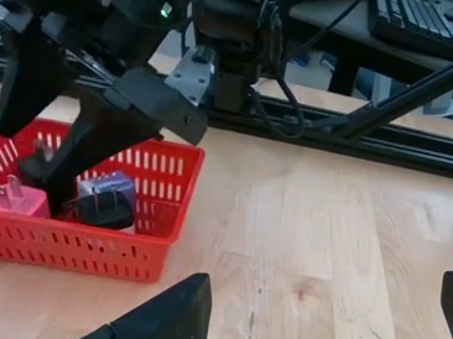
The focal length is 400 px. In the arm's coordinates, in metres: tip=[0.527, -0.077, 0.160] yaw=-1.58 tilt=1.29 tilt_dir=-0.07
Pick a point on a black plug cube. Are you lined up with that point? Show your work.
Black plug cube: at (107, 201)
Where the gripper would land if lowered vertically: below the image
Offset right in the image ~ -0.119 m
Offset up in the image ~ 0.160 m
Image right, in the arm's axes = (cos(yaw), sin(yaw)) = (cos(-1.58), sin(-1.58)) = (-0.009, -1.000)
Image up, in the arm's axes = (-sin(yaw), cos(yaw)) = (1.000, -0.009)
Move = offset right * image right + offset up * image up = -0.119 * (-0.009, -1.000) + 0.160 * (1.000, -0.009) = (0.161, 0.118) m
New position = tip + move = (0.527, -0.077) + (0.161, 0.118) = (0.688, 0.041) m
Distance to move = sqrt(0.161**2 + 0.118**2) = 0.200 m
Lined up (within 0.02 m)? 0.200 >= 0.02, so no
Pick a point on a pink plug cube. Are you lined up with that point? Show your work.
Pink plug cube: at (10, 201)
Where the gripper would land if lowered vertically: below the image
Offset right in the image ~ -0.173 m
Offset up in the image ~ 0.137 m
Image right, in the arm's axes = (cos(yaw), sin(yaw)) = (cos(-1.58), sin(-1.58)) = (-0.009, -1.000)
Image up, in the arm's axes = (-sin(yaw), cos(yaw)) = (1.000, -0.009)
Move = offset right * image right + offset up * image up = -0.173 * (-0.009, -1.000) + 0.137 * (1.000, -0.009) = (0.139, 0.172) m
New position = tip + move = (0.527, -0.077) + (0.139, 0.172) = (0.666, 0.095) m
Distance to move = sqrt(0.139**2 + 0.172**2) = 0.221 m
Lined up (within 0.02 m)? 0.221 >= 0.02, so no
